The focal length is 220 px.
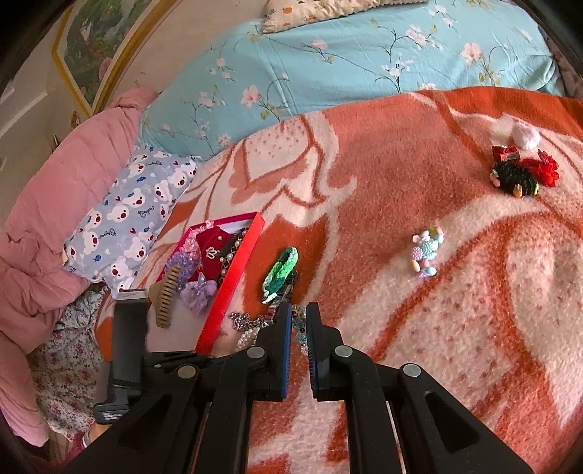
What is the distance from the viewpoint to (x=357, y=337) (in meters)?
0.18

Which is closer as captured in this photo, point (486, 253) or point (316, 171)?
point (486, 253)

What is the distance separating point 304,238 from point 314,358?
28.2 cm

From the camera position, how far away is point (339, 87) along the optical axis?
41.8 cm

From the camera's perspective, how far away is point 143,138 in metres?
0.67

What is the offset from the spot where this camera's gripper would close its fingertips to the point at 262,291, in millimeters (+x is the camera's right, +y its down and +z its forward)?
(-48, 22, 182)

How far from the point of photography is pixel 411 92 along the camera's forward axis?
1.154 feet

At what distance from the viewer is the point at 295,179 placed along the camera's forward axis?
44.0 centimetres

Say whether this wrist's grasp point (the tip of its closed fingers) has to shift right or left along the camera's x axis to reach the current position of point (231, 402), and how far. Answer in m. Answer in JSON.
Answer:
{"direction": "left", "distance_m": 0.020}

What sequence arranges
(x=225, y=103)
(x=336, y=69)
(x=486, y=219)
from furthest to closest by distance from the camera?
(x=225, y=103) > (x=336, y=69) > (x=486, y=219)

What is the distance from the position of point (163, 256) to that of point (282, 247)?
37.0 centimetres

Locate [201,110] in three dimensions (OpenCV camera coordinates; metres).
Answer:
(-0.287, -0.424, 0.543)

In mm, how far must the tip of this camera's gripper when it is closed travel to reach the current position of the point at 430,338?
112

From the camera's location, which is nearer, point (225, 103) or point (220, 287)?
point (220, 287)

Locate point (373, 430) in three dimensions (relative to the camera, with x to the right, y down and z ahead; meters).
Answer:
(0.021, 0.048, 0.043)

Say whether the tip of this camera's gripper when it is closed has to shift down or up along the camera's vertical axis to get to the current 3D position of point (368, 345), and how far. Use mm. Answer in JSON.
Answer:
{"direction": "down", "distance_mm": 44}

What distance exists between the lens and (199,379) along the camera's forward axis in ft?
0.21

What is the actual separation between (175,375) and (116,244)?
64.7 centimetres

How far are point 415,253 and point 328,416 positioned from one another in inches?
6.41

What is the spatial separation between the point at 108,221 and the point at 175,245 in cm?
25.2

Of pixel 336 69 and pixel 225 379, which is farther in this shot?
pixel 336 69

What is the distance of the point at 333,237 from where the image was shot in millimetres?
307

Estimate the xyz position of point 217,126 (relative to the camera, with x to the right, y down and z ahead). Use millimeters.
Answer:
(-238, -377, 582)

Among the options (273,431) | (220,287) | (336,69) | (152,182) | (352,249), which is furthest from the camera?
(152,182)

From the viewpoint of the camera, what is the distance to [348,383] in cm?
6.6

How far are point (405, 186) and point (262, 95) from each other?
439 mm

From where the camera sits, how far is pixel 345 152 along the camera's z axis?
0.41 meters
